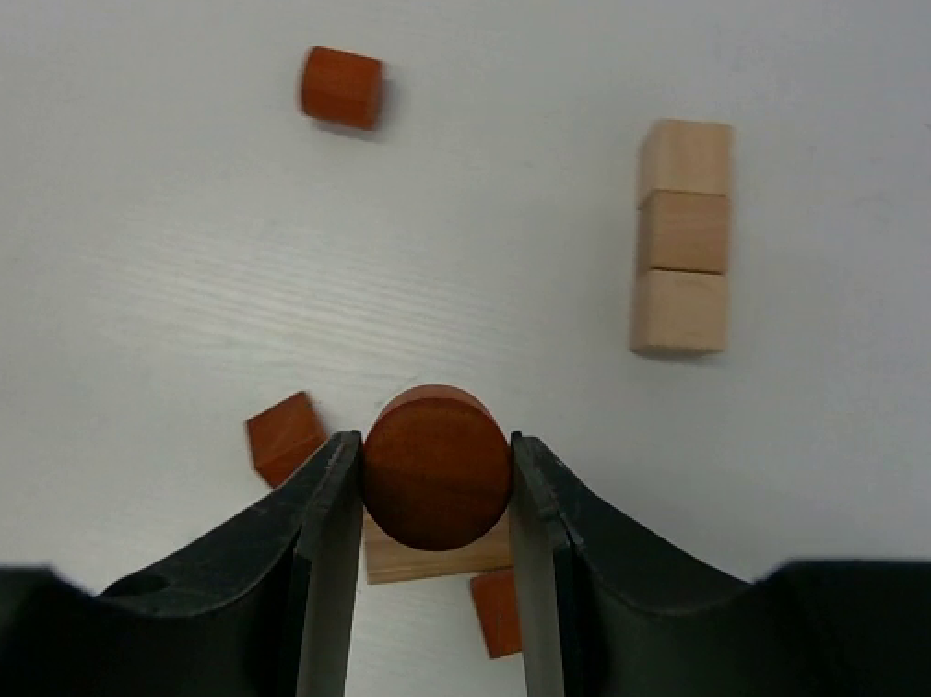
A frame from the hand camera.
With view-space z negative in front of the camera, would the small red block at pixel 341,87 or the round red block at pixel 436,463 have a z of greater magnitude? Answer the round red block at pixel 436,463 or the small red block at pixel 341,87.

the small red block

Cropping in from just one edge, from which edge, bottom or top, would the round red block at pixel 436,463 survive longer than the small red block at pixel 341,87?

top

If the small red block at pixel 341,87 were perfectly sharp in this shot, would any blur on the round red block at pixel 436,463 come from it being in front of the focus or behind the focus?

in front of the focus

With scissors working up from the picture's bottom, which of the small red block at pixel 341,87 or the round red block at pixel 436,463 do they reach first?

the round red block

